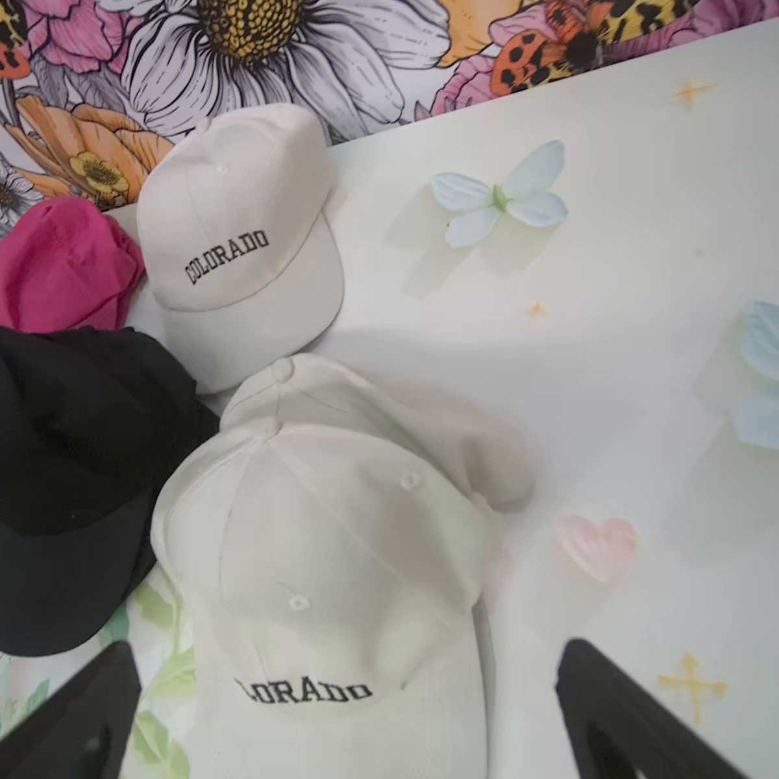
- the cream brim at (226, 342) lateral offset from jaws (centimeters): left by 11.0
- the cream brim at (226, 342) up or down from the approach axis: down
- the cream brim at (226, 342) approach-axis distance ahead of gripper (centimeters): 30.5
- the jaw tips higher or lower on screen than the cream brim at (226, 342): lower
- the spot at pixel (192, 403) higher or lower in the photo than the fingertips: higher
